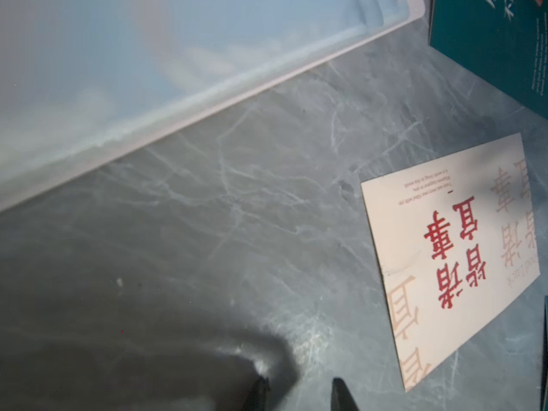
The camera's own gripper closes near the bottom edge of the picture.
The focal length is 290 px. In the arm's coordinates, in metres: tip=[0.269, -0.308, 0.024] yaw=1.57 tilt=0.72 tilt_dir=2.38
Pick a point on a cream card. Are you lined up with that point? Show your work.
Cream card: pixel (448, 210)
Spot straight below the gripper: (289, 383)
Gap right in the picture ≈ 0.093 m
Gap up in the picture ≈ 0.062 m
Picture right, in the arm's axes = (cos(yaw), sin(yaw)) = (cos(1.57), sin(1.57)) = (0.001, 1.000)
Picture up, in the arm's axes = (-sin(yaw), cos(yaw)) = (-1.000, 0.001)
Move = gap right * picture right + gap up * picture up = 0.093 * (0.001, 1.000) + 0.062 * (-1.000, 0.001) = (-0.062, 0.093) m
New position = tip + move = (0.269, -0.308) + (-0.062, 0.093) = (0.207, -0.215) m
Length of the move = sqrt((-0.062)^2 + 0.093^2) = 0.112 m
Lined up (within 0.02 m)? 0.112 >= 0.02, so no
